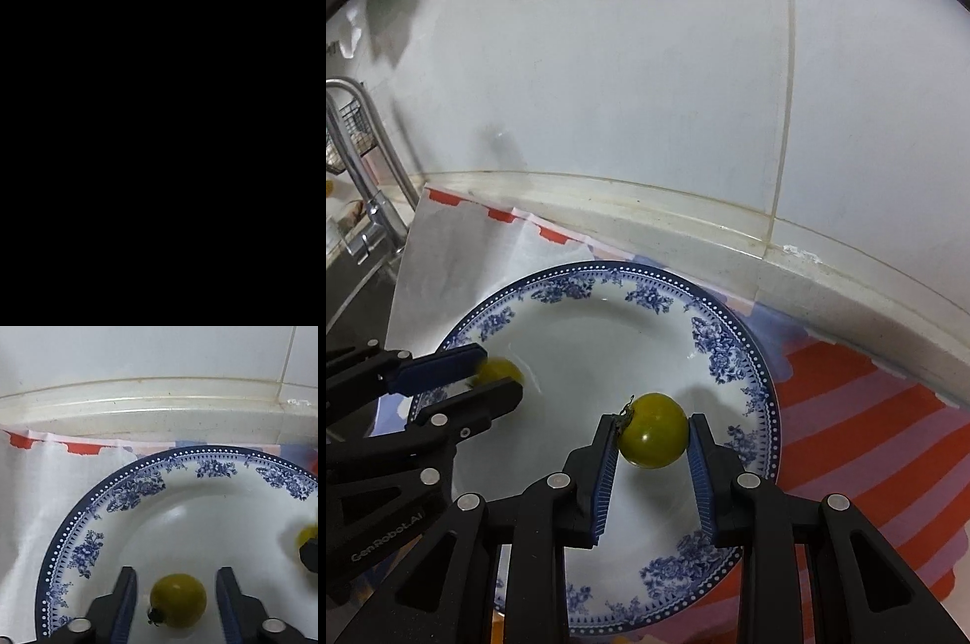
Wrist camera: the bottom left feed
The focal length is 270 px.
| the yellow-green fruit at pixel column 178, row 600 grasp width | 0.03m |
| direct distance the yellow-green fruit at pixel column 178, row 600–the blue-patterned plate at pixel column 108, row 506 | 0.08m |
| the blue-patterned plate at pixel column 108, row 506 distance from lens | 0.17m |
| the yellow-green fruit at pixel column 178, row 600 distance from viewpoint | 0.12m |
